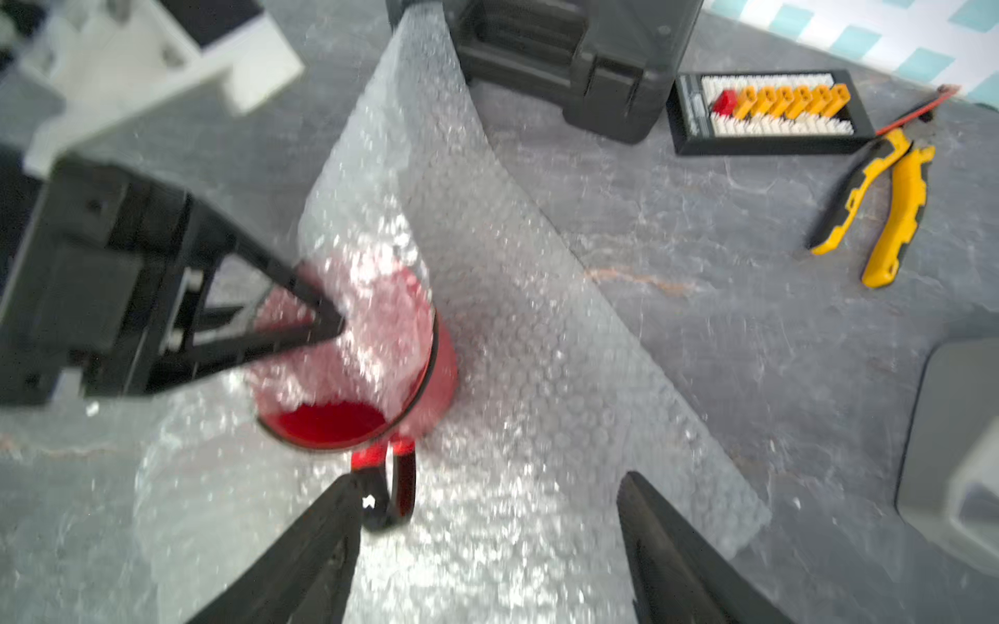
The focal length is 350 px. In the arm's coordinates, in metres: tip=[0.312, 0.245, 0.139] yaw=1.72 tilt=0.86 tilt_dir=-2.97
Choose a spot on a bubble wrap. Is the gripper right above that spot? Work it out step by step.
Bubble wrap: pixel (567, 412)
Going straight down, the gripper lands at: (498, 478)
Offset right in the image ≈ 0.046 m
Offset up in the image ≈ 0.038 m
Image right, in the arm's axes = (cos(yaw), sin(yaw)) = (cos(1.72), sin(1.72)) = (-0.149, 0.989)
Image up, in the arm's axes = (-sin(yaw), cos(yaw)) = (-0.989, -0.149)
Move = offset right * image right + offset up * image up = 0.046 * (-0.149, 0.989) + 0.038 * (-0.989, -0.149) = (-0.044, 0.040) m
New position = tip + move = (0.312, 0.245) + (-0.044, 0.040) = (0.268, 0.285) m
Length of the move = sqrt((-0.044)^2 + 0.040^2) = 0.059 m
Lined up (within 0.02 m)? 0.059 >= 0.02, so no
